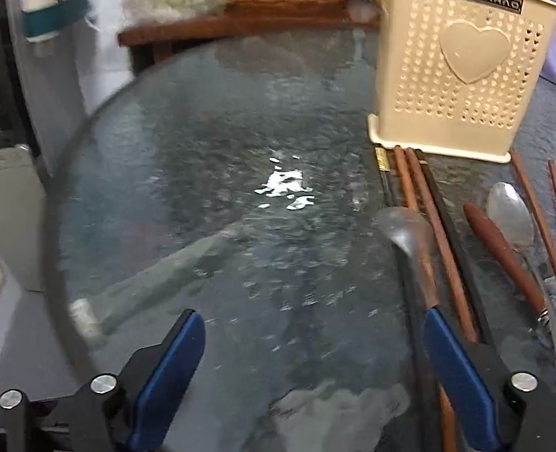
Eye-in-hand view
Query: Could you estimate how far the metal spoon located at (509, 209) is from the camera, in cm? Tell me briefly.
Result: Maybe 20.8 cm.
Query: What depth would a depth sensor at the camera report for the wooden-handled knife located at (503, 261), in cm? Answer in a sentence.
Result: That's 18.5 cm.
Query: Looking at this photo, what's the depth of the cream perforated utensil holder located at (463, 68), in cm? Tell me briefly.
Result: Around 22.5 cm.
